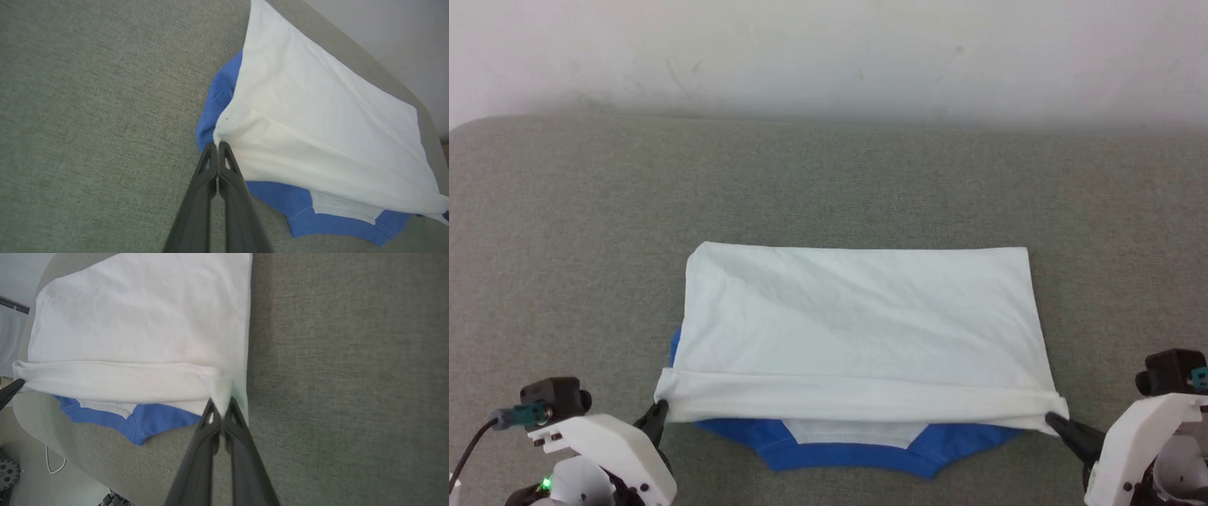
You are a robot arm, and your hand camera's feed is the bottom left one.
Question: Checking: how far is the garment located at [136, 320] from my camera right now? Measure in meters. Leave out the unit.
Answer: 0.173

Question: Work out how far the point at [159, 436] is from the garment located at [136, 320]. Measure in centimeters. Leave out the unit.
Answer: 11.4

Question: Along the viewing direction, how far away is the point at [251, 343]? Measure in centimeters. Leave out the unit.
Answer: 13.1

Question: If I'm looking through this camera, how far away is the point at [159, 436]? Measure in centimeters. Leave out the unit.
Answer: 16.9

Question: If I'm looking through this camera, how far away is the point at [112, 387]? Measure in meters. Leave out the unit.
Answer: 0.167

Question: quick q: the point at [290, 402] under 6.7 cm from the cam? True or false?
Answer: false

